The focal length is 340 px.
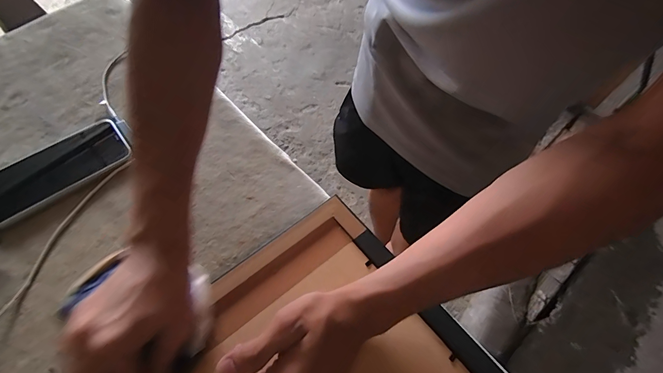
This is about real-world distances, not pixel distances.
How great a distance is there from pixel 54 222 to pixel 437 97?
48.2cm

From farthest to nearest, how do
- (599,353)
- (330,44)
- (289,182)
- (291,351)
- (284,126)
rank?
(330,44) → (284,126) → (599,353) → (289,182) → (291,351)

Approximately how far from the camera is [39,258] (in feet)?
1.098

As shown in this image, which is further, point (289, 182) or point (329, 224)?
point (289, 182)

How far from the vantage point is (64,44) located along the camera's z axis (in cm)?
48.9

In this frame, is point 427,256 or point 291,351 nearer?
point 291,351

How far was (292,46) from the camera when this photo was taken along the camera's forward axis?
168.2 cm

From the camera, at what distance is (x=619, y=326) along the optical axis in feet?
3.621

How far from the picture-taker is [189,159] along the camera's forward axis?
0.939ft

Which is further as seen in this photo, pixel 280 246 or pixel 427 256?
pixel 280 246

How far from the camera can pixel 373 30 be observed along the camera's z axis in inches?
18.45

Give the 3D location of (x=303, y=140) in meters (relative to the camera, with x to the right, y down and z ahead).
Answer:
(-0.116, -0.187, 1.420)

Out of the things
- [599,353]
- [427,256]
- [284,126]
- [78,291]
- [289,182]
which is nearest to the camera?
[427,256]

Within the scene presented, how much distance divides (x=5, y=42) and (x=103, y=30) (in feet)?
0.460

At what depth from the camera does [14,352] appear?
292 mm

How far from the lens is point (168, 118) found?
0.883 feet

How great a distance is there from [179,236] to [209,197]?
108 mm

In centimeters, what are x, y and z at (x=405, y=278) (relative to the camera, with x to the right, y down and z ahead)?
(5.5, 6.8, 25.8)

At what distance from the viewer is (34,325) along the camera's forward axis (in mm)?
303

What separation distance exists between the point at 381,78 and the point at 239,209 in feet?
0.913

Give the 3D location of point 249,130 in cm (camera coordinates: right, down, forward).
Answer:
(-10.2, -6.9, 42.4)

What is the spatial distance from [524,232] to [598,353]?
3.820ft

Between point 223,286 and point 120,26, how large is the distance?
0.447 metres
